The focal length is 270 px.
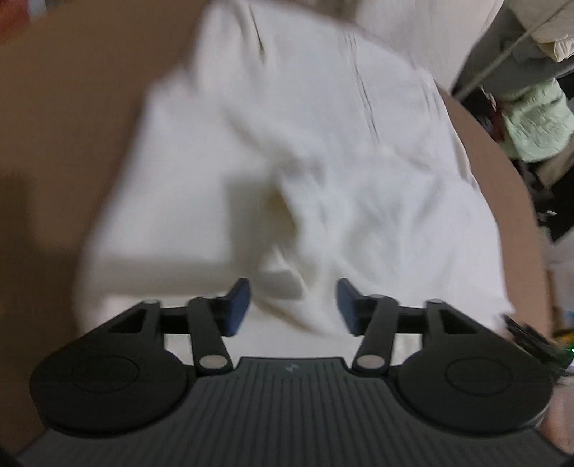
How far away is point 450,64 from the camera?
638 mm

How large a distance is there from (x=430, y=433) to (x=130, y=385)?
2.68 inches

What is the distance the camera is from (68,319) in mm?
175

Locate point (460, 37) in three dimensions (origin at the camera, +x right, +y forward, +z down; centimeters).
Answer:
(55.7, 54.6, -64.8)

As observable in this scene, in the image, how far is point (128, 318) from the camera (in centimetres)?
8.3

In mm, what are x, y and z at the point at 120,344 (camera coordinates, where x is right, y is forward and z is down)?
(-49, 61, 31)

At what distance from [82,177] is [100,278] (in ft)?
0.383

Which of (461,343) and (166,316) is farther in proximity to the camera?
(166,316)

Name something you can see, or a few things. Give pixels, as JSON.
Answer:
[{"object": "brown table", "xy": [53, 125]}, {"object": "white fleece garment", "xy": [305, 162]}]

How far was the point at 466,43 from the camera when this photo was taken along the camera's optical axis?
55.4 cm

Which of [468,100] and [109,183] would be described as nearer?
[109,183]

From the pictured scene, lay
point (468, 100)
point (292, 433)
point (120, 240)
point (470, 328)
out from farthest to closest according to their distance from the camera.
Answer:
point (468, 100), point (120, 240), point (470, 328), point (292, 433)

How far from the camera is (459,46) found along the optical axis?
574 mm

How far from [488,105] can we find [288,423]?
51.49 inches

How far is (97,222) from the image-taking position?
0.705ft

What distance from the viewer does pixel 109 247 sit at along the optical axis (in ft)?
0.684

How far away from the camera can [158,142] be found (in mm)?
260

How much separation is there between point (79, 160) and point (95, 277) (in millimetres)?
139
